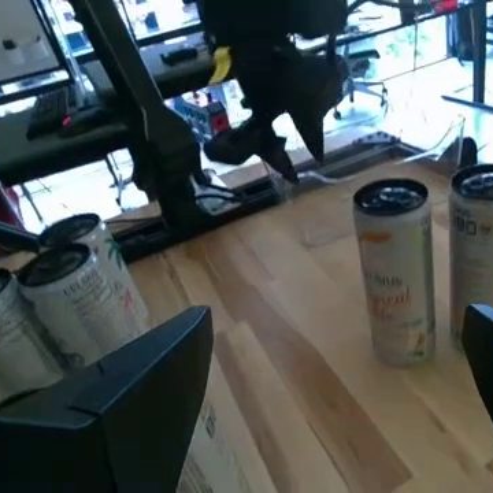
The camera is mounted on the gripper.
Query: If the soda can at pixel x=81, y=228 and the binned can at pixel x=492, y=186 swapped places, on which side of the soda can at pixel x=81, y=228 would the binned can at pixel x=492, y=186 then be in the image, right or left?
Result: left
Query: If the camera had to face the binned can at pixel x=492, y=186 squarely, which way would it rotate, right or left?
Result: right
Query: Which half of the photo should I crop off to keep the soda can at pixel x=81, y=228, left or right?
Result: right
